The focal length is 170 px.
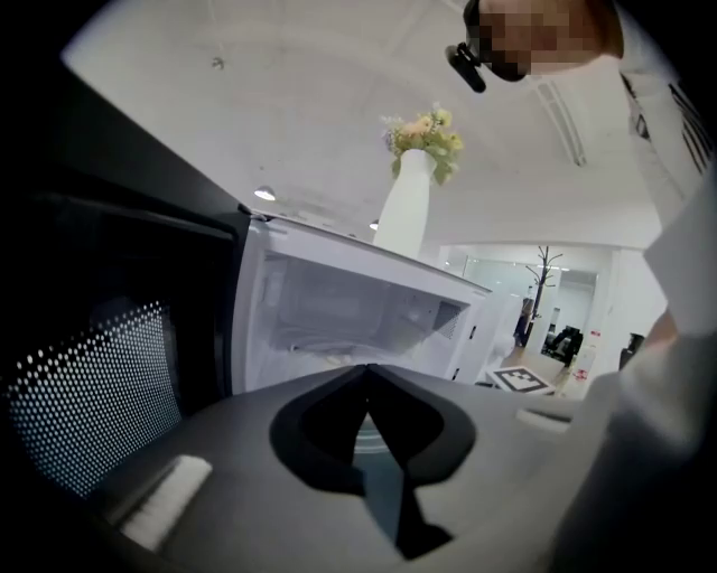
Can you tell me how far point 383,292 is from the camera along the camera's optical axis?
47.5cm

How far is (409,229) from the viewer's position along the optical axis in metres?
0.29

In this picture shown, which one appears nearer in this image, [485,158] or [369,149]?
[485,158]

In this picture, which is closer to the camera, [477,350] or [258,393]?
[258,393]

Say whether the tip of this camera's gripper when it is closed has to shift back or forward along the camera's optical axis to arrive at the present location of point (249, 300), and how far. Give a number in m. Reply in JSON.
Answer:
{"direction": "forward", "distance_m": 0.028}

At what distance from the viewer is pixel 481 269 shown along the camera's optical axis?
14.387 feet

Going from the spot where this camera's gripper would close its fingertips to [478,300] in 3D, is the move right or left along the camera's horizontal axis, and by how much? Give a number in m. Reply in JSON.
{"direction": "right", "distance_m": 0.176}

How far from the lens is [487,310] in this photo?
9.17 inches

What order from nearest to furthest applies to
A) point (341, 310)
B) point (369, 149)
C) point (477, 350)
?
point (477, 350)
point (341, 310)
point (369, 149)

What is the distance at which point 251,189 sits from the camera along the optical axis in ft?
13.60

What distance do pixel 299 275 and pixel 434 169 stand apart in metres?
0.39

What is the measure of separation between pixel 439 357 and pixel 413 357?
67 mm

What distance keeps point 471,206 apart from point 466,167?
0.79m

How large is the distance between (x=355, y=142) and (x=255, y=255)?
374.4 centimetres

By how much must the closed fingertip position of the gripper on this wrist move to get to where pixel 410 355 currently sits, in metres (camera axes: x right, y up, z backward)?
(0.095, -0.090, -0.216)

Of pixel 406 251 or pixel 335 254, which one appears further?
pixel 406 251

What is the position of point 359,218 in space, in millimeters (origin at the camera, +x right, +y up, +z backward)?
(-57, 2248, -5410)

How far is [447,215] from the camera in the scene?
3.37 metres

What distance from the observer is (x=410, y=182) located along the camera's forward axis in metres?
0.29

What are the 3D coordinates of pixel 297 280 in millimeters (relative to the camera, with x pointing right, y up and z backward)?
(-154, 14, -396)

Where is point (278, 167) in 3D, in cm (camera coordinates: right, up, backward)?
(-207.3, 299.7, -349.3)

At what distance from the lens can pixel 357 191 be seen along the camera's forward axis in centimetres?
424.2

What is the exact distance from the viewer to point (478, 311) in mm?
237

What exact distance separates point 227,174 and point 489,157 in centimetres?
572.2

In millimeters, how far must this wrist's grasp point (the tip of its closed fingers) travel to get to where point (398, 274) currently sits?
100

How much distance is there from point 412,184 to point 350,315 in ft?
1.15

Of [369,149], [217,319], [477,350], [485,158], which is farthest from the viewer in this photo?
[369,149]
